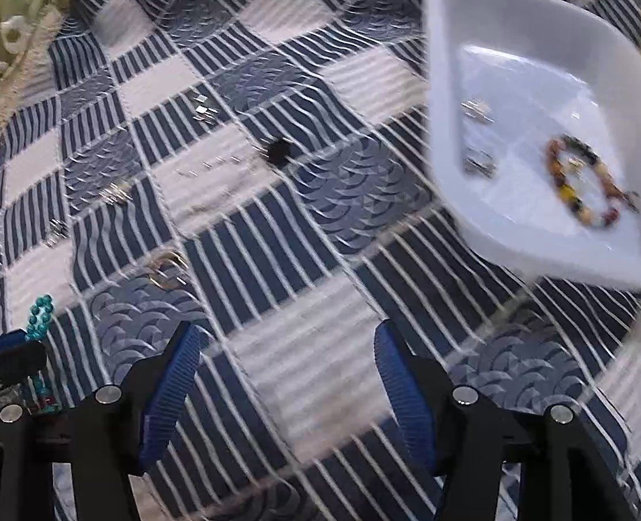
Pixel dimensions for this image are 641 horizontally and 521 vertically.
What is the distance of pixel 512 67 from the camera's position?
258mm

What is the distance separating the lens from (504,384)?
6.14 inches

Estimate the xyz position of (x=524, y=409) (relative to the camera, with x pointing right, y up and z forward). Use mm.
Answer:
(106, -78, 149)

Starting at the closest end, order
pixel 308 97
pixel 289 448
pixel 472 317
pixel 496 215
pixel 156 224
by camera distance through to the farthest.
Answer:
pixel 496 215 < pixel 289 448 < pixel 472 317 < pixel 156 224 < pixel 308 97

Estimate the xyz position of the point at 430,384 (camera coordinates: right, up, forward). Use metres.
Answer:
(0.029, -0.033, 0.086)

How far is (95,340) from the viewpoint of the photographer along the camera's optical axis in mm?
177

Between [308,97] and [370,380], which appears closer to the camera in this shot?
[370,380]

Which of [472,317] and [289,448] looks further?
[472,317]

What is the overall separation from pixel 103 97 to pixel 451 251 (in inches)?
13.48

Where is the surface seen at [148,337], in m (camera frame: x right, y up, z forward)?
(-0.094, -0.044, 0.178)

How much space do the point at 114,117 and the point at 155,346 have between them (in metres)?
0.219

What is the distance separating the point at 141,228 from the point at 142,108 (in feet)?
0.437

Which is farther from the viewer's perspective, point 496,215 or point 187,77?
point 187,77

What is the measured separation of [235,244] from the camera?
0.199m

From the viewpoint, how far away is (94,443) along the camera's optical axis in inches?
2.22

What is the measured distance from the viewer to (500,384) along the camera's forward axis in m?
0.157

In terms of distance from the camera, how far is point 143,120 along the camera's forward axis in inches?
10.06

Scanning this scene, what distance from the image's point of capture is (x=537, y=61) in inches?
10.19

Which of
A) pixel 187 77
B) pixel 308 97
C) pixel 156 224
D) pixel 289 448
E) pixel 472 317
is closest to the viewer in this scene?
pixel 289 448

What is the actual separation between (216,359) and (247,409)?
3.1 centimetres

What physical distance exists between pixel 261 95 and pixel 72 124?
197 mm

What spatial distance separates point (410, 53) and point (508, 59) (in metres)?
0.101

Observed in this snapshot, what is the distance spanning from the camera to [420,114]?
23.6 centimetres
